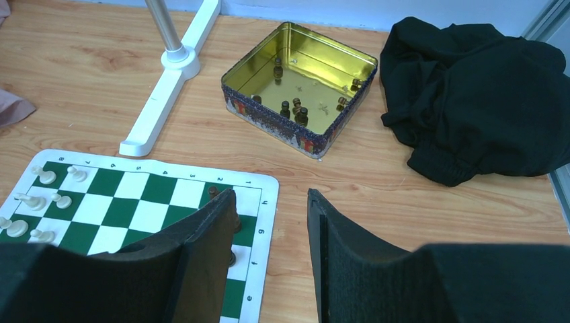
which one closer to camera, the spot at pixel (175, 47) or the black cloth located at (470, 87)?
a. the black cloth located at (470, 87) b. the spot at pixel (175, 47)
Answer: a
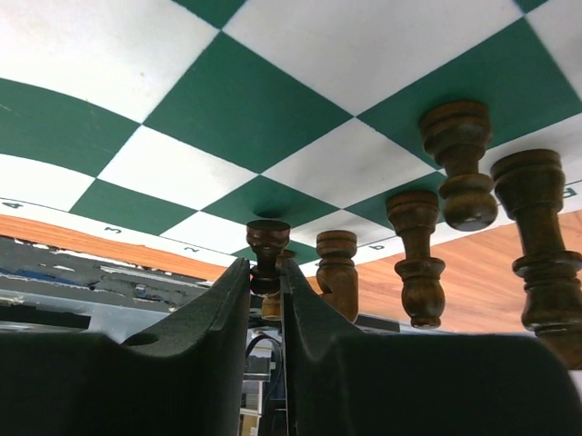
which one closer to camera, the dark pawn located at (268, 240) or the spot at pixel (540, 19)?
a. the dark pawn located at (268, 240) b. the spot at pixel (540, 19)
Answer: b
